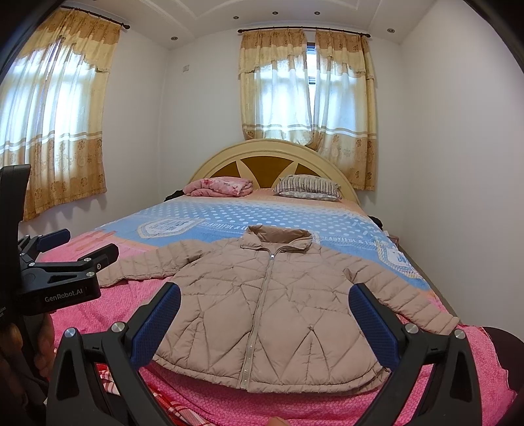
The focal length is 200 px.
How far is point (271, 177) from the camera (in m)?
2.127
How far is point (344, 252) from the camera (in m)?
0.749
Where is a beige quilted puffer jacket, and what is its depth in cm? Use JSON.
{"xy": [264, 318], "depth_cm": 37.2}
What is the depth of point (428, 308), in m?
0.375
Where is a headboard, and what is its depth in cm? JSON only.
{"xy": [262, 162], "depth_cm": 210.0}
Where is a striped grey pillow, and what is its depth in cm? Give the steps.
Pixel: (295, 182)
Endpoints: (278, 183), (338, 188)
Apparent size = √((338 − 278)² + (188 − 183)²) = 60 px
Actual size ≈ 58.7 cm
Depth = focal length × actual size ÷ apparent size = 200 × 58.7 ÷ 60 = 195.7 cm
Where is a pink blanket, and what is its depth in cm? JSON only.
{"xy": [213, 187], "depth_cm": 171.2}
